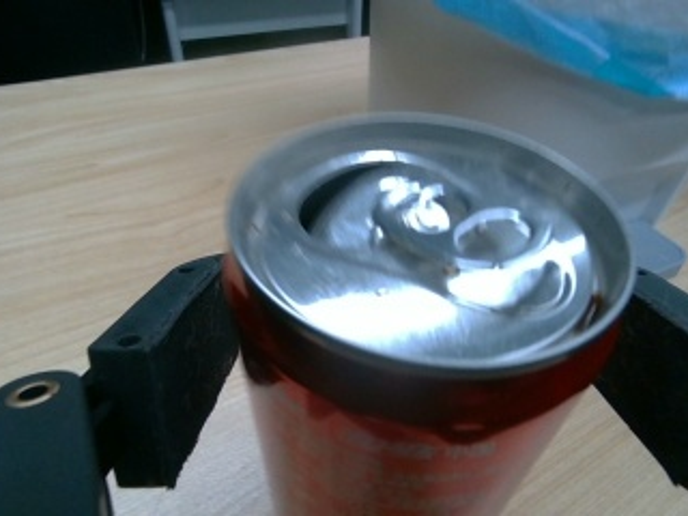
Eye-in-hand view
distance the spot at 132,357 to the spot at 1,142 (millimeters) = 381
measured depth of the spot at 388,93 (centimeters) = 27
